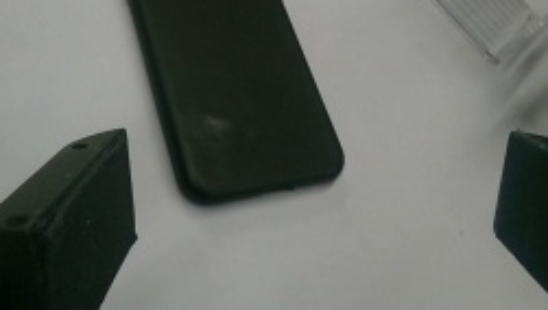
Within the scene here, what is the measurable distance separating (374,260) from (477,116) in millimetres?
129

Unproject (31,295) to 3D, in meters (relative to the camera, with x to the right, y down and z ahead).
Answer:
(-0.034, 0.020, 0.067)

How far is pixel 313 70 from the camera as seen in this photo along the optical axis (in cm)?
24.2

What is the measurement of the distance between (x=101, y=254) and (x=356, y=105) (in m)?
0.18

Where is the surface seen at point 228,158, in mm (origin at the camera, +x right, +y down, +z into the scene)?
(-18, 1, 187)

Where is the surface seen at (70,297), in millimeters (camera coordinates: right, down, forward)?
(-32, 22, 73)

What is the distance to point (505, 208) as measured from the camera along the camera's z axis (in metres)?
0.10

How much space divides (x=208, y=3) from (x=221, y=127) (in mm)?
65

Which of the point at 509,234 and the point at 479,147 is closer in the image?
the point at 509,234

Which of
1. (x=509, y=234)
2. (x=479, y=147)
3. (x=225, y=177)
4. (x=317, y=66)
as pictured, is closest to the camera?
(x=509, y=234)

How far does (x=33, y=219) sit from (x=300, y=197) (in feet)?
0.48

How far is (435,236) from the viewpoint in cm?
23.0

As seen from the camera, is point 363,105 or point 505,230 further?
point 363,105

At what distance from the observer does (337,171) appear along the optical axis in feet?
0.69

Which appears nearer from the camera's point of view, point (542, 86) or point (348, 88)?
point (348, 88)

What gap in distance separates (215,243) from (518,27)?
0.29 meters

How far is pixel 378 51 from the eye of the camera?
0.27 meters

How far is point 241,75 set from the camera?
0.21 meters

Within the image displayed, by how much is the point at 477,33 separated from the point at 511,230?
256mm

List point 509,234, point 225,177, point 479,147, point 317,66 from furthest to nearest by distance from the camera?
point 479,147 → point 317,66 → point 225,177 → point 509,234

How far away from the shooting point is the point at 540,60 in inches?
13.57

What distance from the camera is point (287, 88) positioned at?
21.5 centimetres

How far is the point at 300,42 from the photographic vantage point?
0.808 feet
